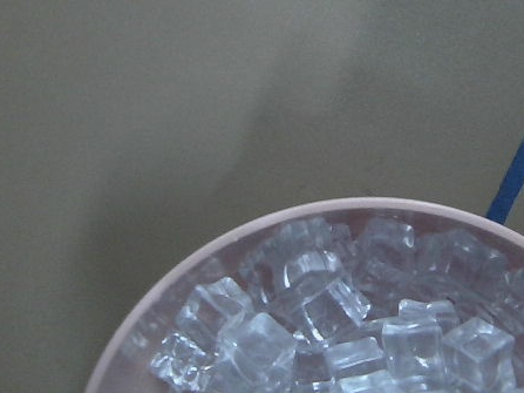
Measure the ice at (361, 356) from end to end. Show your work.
True span ≈ 2.2 cm
Edges: (327, 365), (382, 351)
Span in pixels = √((382 − 327)² + (365 − 351)²) = 57 px
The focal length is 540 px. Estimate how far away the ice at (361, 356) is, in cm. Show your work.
Distance from the camera = focal length × true span ÷ span in pixels = 540 × 2.2 ÷ 57 = 20.8 cm
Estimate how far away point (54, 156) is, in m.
0.277
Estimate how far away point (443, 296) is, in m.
0.220
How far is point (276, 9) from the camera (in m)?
0.275
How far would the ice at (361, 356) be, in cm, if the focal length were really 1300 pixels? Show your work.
Distance from the camera = focal length × true span ÷ span in pixels = 1300 × 2.2 ÷ 57 = 50.2 cm
